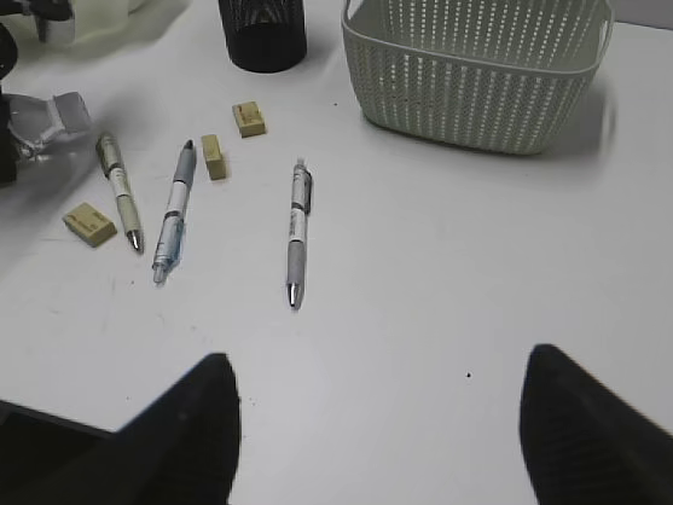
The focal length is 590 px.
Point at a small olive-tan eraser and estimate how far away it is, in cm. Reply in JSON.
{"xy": [85, 220], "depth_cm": 43.3}
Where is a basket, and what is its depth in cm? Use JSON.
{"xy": [489, 75], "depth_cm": 43.5}
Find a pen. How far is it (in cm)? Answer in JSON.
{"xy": [167, 250], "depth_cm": 42.5}
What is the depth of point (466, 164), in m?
0.495
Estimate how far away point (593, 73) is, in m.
0.433
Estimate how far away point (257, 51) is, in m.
0.557
